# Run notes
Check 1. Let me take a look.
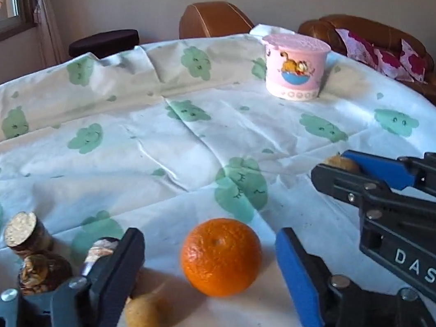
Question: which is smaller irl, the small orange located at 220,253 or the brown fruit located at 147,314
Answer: The brown fruit

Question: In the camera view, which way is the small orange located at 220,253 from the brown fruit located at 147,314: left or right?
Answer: Right

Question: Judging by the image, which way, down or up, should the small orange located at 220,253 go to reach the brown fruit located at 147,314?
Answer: Down

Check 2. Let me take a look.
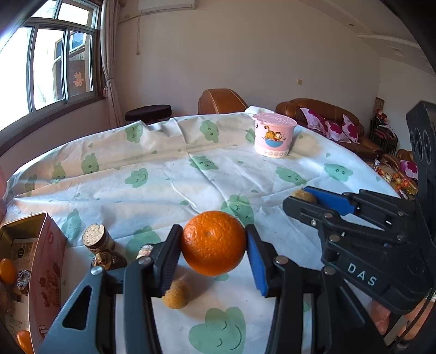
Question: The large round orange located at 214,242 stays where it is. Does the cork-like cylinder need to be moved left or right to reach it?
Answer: Right

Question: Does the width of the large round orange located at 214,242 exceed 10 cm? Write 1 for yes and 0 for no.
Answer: 0

